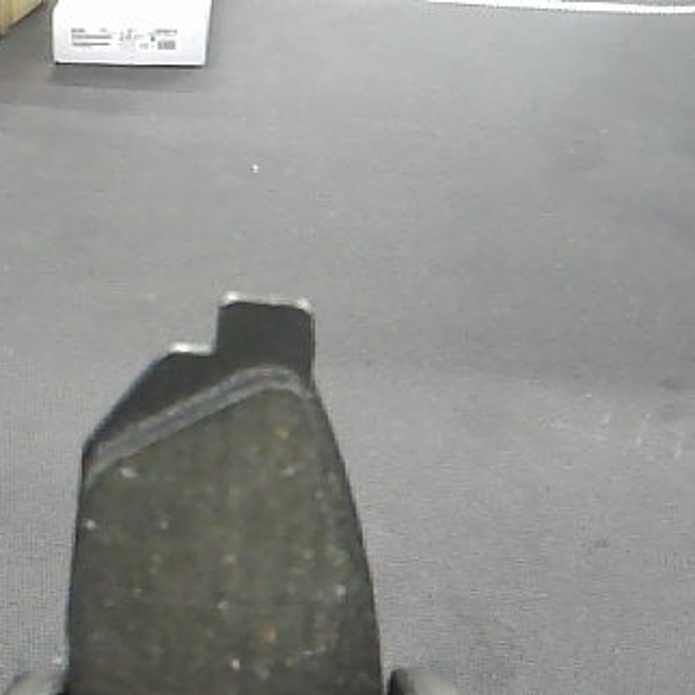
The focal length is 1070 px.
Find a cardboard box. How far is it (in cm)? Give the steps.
Position in the image: (91, 31)
Endpoints: (52, 33), (208, 33)
Size in pixels = 208 − 52 = 156 px
Physical size ≈ 13.9 cm
Depth = focal length × physical size ÷ size in pixels = 1070 × 13.9 ÷ 156 = 95.3 cm
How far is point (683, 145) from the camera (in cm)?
84.9
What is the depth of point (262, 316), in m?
0.125
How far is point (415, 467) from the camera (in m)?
0.534
